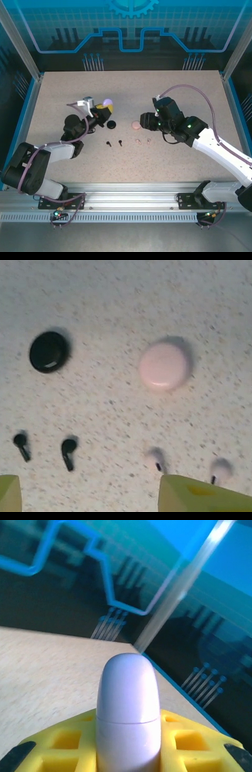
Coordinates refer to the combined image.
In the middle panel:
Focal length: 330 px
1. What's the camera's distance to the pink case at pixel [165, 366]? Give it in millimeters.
308 mm
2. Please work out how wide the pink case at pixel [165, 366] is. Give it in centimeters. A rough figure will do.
5 cm
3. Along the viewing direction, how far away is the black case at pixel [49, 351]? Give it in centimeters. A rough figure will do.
37 cm
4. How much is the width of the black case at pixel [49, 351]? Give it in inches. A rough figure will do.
2 in
